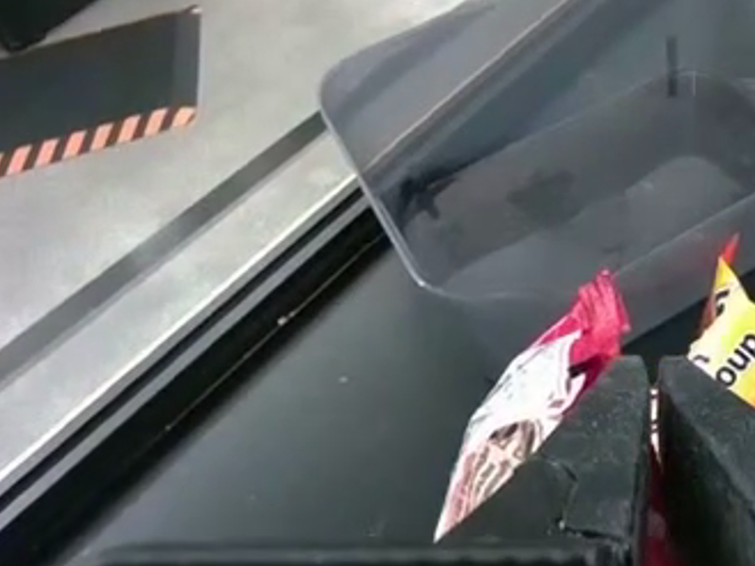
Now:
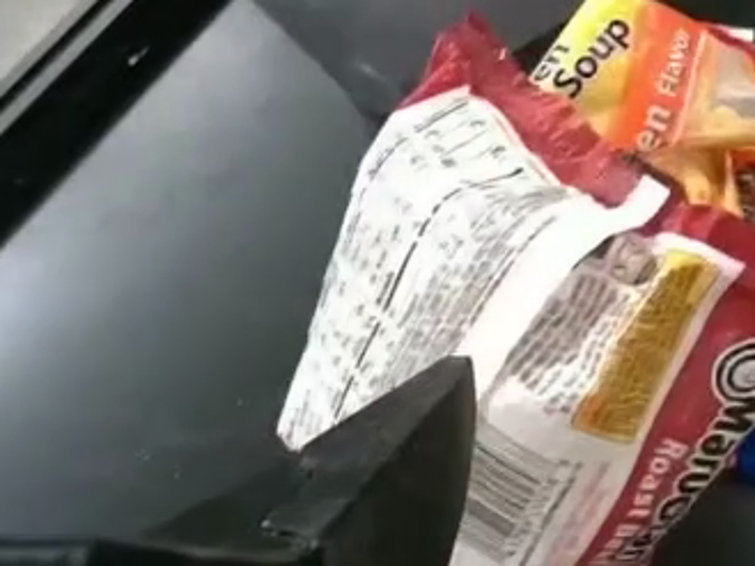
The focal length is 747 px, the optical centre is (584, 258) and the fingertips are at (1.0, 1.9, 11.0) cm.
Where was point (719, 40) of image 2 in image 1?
out of view
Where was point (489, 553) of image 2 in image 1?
out of view
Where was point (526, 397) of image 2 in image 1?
out of view
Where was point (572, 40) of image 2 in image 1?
[712, 350]
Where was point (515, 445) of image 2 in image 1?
out of view
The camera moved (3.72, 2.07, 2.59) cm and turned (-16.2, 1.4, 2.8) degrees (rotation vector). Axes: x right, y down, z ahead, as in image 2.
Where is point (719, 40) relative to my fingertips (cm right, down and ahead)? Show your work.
Same point in image 1: out of view, so can't triangulate
Depth by eye ≈ 22.2 cm
Right of the camera = (x − centre x) × depth ÷ focal length = (719 − 584) × 22.2 ÷ 747 = 4.0 cm
Down from the camera = (y − centre y) × depth ÷ focal length = (40 − 258) × 22.2 ÷ 747 = -6.5 cm
Offset = (right, down, depth) − fingertips = (4.0, -6.5, 22.2) − (1.0, 1.9, 11.0) = (3.0, -8.4, 11.2) cm
Is that point where the fingertips would close? no
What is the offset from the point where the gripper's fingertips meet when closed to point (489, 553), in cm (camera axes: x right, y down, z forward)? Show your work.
Same point in image 1: out of view, so can't triangulate
Depth by eye ≈ 15.8 cm
Right of the camera = (x − centre x) × depth ÷ focal length = (489 − 584) × 15.8 ÷ 747 = -2.0 cm
Down from the camera = (y − centre y) × depth ÷ focal length = (553 − 258) × 15.8 ÷ 747 = 6.2 cm
Offset = (right, down, depth) − fingertips = (-2.0, 6.2, 15.8) − (1.0, 1.9, 11.0) = (-3.0, 4.3, 4.8) cm
Is that point where the fingertips would close? no
